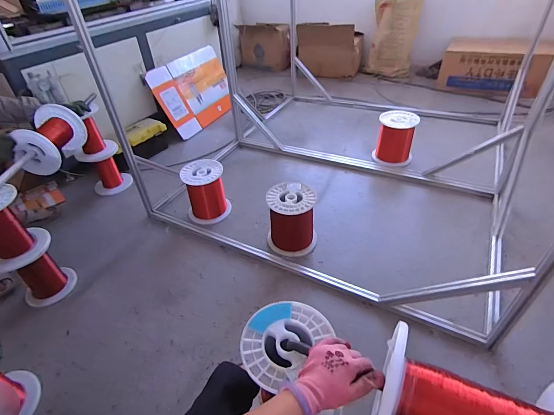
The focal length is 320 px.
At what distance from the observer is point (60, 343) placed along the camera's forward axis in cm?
102.7

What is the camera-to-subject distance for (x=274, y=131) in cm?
203.7

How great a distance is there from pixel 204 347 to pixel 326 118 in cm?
173.4

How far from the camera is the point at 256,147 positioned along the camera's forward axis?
1980mm

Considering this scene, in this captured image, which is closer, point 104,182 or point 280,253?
point 280,253

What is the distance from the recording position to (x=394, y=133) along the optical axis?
1717mm

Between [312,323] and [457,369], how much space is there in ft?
2.013

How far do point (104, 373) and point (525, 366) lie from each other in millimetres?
1250

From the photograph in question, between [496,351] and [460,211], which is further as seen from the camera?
[460,211]

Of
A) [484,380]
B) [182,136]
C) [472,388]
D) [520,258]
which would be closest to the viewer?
[472,388]

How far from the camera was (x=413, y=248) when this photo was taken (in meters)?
1.364

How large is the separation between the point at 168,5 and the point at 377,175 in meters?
1.744

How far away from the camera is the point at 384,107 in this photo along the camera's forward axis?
2364 mm

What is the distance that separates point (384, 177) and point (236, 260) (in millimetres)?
880

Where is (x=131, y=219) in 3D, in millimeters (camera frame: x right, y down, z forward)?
(-715, 59, 1504)

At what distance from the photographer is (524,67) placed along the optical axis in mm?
1773

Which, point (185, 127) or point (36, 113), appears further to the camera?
point (185, 127)

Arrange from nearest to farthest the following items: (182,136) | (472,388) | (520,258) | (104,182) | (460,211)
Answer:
(472,388) → (520,258) → (460,211) → (104,182) → (182,136)

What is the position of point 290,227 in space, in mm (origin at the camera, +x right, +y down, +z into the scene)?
(49, 79, 1253)

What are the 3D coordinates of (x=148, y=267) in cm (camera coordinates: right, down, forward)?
(-53.3, 24.9, 127.9)

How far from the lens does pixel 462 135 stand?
232.2cm

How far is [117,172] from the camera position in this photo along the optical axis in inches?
68.17

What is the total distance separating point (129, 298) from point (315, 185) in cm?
102.7
